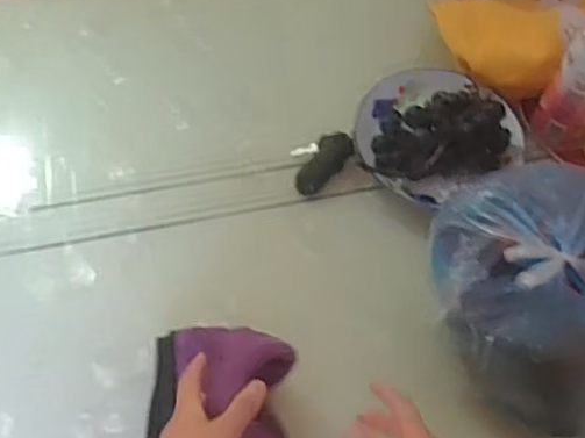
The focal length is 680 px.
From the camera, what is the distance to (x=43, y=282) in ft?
2.298

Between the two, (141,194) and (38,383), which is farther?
(141,194)

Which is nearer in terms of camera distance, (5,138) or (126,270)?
(126,270)

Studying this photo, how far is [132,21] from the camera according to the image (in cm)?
88.0

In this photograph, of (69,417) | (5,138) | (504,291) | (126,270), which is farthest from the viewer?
(5,138)

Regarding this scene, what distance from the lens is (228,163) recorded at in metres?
0.786

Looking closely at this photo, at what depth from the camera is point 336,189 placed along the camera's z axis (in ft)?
2.497

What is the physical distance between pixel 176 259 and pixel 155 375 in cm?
13.0

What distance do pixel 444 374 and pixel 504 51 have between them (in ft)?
1.235

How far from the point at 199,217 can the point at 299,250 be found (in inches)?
4.52

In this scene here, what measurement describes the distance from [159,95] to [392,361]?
419mm

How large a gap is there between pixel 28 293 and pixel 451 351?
1.379 ft

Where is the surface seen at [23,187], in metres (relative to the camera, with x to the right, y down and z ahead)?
(-0.292, -0.035, 0.760)

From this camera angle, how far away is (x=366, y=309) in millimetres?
702

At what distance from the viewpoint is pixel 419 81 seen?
80.6 cm

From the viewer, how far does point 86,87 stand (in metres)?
0.828

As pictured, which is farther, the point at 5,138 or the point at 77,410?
the point at 5,138

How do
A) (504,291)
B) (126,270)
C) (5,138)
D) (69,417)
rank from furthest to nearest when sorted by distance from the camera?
(5,138), (126,270), (69,417), (504,291)

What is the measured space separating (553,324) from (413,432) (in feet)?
0.487

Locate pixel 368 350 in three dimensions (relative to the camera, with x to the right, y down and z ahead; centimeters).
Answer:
(7.5, 13.0, 68.2)

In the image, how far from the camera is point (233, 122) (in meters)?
0.817

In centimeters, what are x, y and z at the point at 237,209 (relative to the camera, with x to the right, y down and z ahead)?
(-5.9, -1.0, 75.3)

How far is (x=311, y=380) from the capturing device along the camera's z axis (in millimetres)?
673
